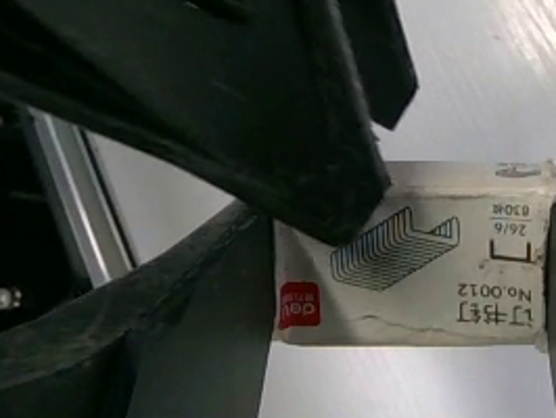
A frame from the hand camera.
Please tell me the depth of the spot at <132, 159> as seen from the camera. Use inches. 17.0 inches
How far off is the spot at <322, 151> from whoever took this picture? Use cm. 11.5 centimeters
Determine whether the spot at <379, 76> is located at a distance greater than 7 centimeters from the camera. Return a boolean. True
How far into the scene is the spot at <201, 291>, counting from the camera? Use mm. 105 millimeters
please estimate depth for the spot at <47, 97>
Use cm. 11.0 centimeters
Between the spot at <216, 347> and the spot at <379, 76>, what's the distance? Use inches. 3.5 inches
